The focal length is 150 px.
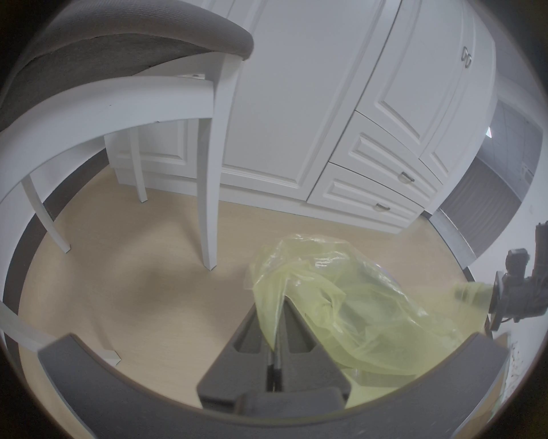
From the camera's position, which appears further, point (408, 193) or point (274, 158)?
point (408, 193)

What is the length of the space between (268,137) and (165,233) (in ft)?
1.37

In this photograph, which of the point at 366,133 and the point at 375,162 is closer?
the point at 366,133

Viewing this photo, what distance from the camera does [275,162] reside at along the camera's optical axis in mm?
455

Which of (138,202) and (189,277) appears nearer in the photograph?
(189,277)

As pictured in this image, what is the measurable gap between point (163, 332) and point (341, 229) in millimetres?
747

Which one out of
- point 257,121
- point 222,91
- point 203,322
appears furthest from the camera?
point 257,121

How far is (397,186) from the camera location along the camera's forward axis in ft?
1.77

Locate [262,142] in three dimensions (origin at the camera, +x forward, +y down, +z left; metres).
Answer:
(0.407, -0.228, 0.035)

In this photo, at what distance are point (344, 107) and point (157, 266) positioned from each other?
0.67 m

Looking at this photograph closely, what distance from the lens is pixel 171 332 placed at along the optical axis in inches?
8.87

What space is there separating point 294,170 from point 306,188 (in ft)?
0.30

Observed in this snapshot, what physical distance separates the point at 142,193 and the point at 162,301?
376mm

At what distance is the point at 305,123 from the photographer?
0.37 metres

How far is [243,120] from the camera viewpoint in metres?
0.35

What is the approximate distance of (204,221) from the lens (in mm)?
243

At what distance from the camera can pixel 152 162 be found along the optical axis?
0.40 metres

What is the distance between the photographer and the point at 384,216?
0.68 metres

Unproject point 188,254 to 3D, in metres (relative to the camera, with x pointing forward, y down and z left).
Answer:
(0.368, 0.094, 0.235)

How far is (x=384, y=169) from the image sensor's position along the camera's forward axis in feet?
1.57

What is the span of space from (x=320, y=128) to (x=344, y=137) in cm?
8.5

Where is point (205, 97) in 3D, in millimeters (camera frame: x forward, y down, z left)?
(108, -117, 65)

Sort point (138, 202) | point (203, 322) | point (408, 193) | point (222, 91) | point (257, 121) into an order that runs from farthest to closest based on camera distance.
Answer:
point (408, 193), point (138, 202), point (257, 121), point (203, 322), point (222, 91)
